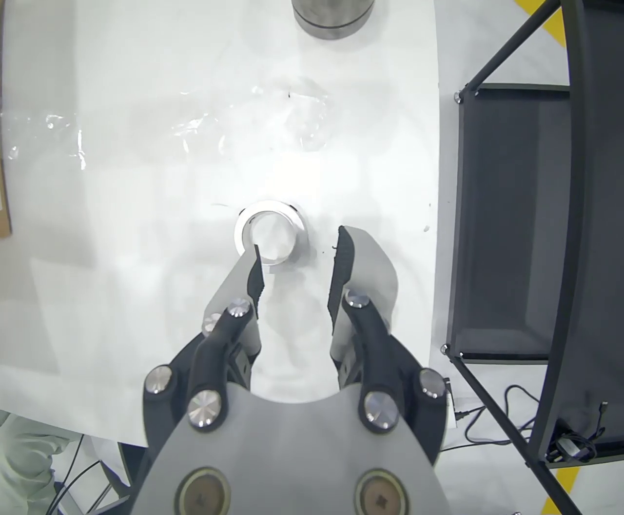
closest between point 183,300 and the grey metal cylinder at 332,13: The grey metal cylinder at 332,13.
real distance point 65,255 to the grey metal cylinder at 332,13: 27.1 centimetres.
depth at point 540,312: 64.1 centimetres.
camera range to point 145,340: 19.3 centimetres.
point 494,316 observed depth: 66.6 centimetres.
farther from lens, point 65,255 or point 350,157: Point 65,255.
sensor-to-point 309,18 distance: 13.1 centimetres.
